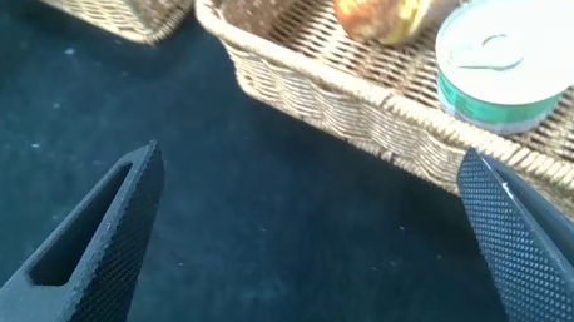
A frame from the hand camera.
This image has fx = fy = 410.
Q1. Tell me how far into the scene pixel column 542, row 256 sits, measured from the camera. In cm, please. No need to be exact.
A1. About 9 cm.

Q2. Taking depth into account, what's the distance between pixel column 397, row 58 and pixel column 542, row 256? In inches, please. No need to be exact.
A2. About 8 in.

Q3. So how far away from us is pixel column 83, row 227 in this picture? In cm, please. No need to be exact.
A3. About 9 cm.

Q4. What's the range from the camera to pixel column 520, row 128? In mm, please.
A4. About 209 mm.

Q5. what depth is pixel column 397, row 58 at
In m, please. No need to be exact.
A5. About 0.26 m.

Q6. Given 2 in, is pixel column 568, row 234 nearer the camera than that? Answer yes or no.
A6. No.

